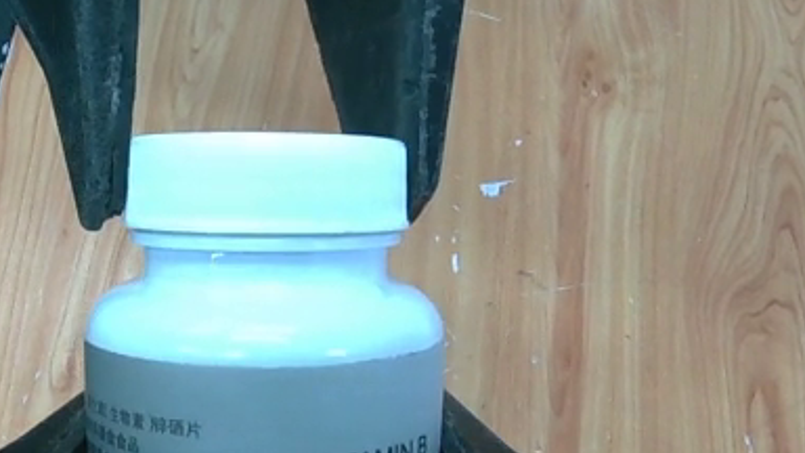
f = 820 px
**Question:** how long the white cap in real life
A rough figure will do. Use a full sentence.
**Answer:** The estimate for the length of the white cap is 4 cm.

**Question:** Where along the depth axis is the white vitamin pill bottle, counting from the camera? A rough figure will do. Use a full sentence.
**Answer:** The camera is separated from the white vitamin pill bottle by 9 cm.

**Question:** Along the viewing direction, how far away is the white cap? A rough figure will do. Use a full sentence.
**Answer:** The camera sees the white cap at a depth of 10 cm.

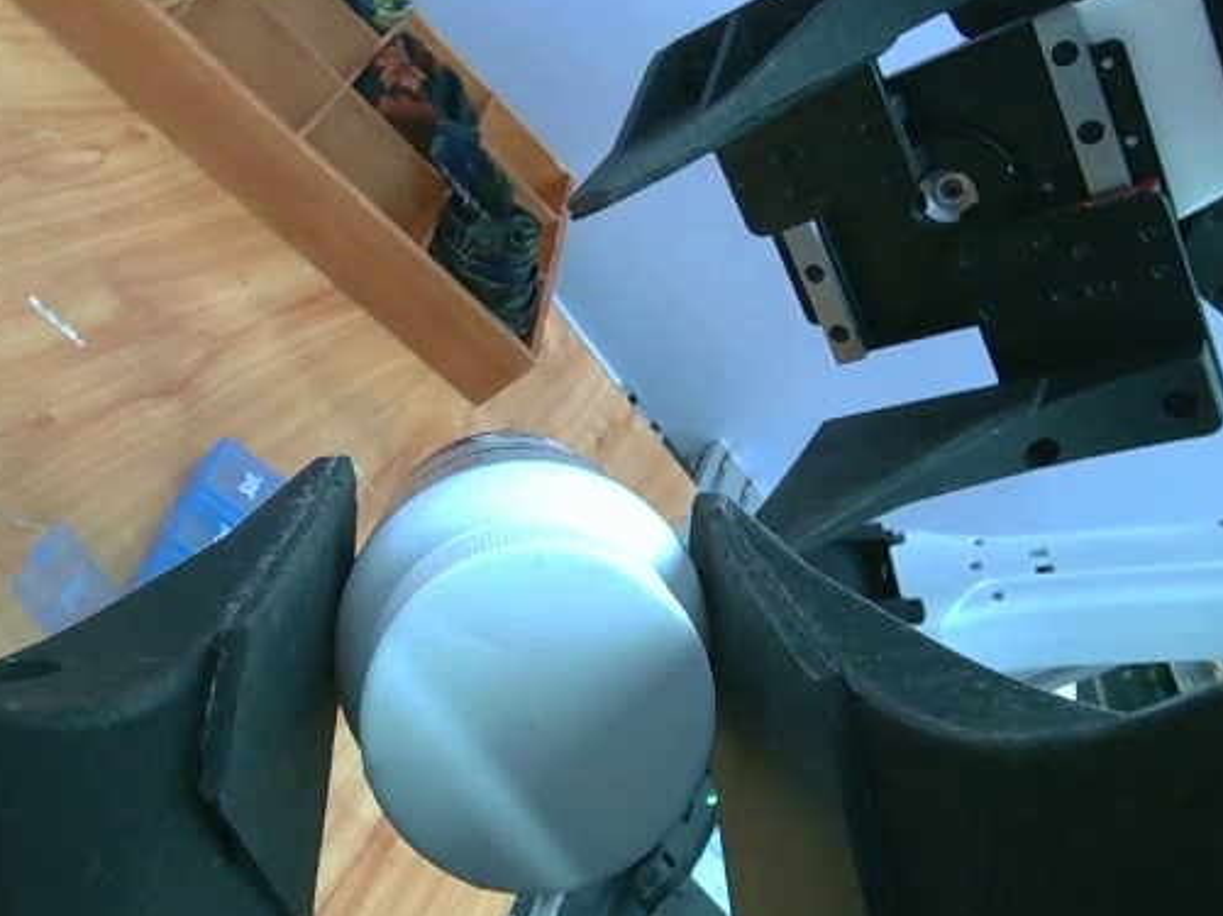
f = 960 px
**Question:** Where along the depth axis is the white cap, counting from the camera? A rough figure will do. Use a full sentence.
**Answer:** The camera is separated from the white cap by 10 cm.

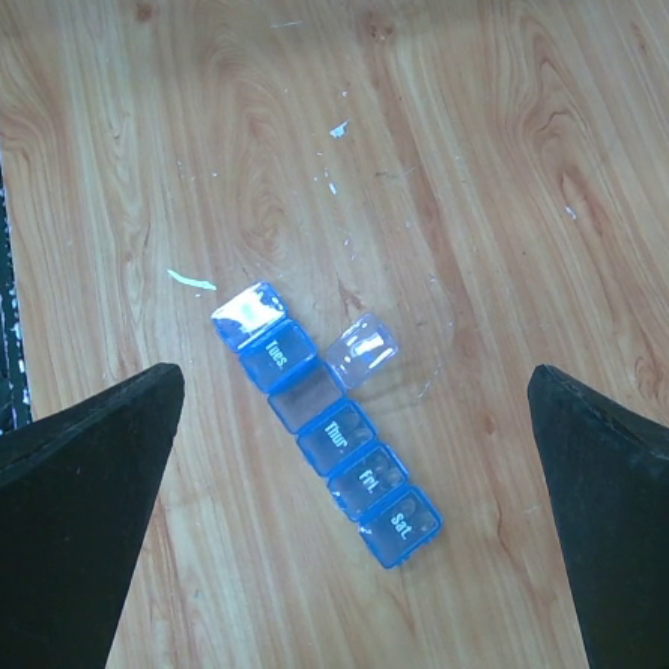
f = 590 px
**Question:** Where along the depth axis is the blue pill-organizer strip at pixel column 369, row 481, counting from the camera? A rough figure will do. Use a full sentence.
**Answer:** The camera is separated from the blue pill-organizer strip at pixel column 369, row 481 by 31 cm.

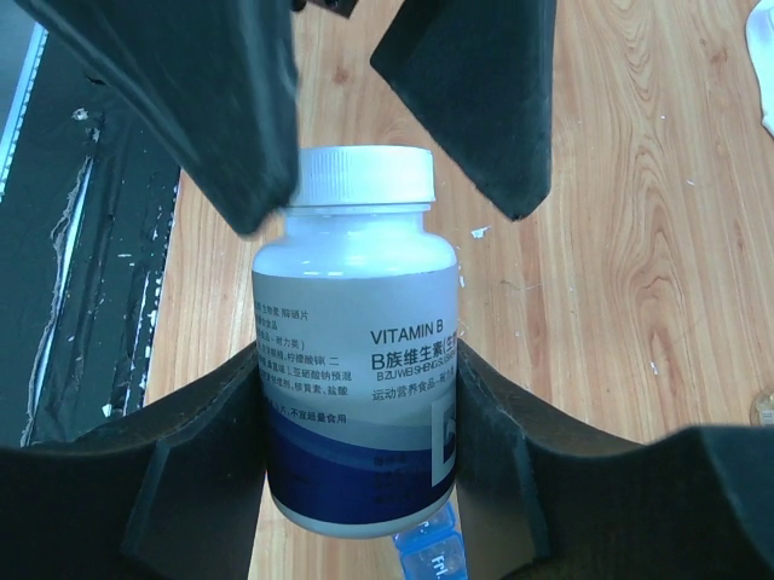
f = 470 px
**Question:** Where along the depth axis is the bottle, counting from the camera? A rough figure will do. Tell me briefly.
**Answer:** The camera is separated from the bottle by 9 cm.

